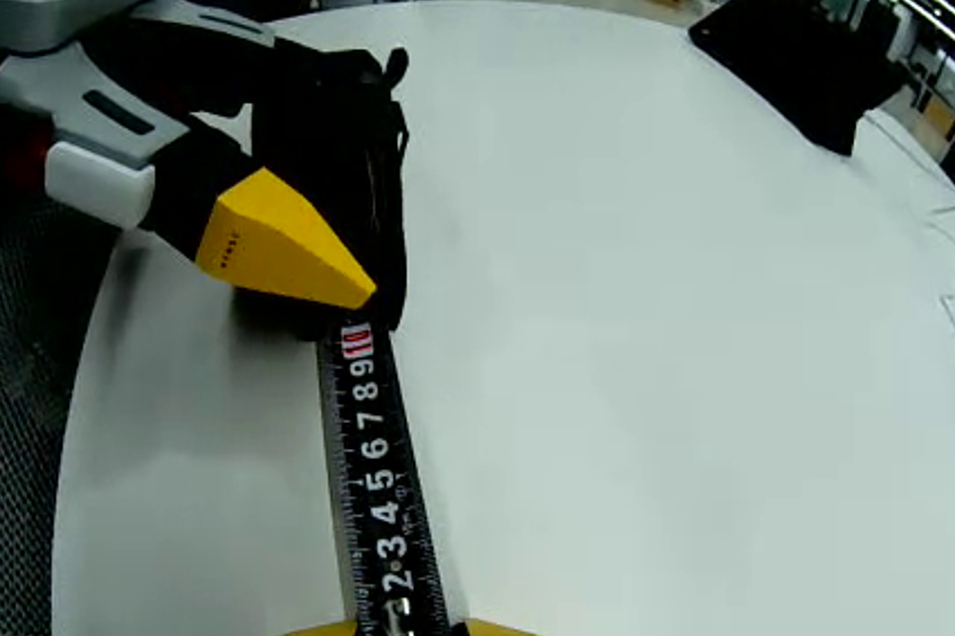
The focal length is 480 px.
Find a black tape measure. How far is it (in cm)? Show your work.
Position in the image: (378, 502)
Edges: (334, 501), (418, 483)
Span in the image = √((418 − 334)² + (501 − 483)²) = 86 px
Actual span ≈ 2.3 cm
Depth = focal length × actual span ÷ span in the image = 480 × 2.3 ÷ 86 = 12.8 cm
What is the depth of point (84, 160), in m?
0.094
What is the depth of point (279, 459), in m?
0.150
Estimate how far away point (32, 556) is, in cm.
13.9
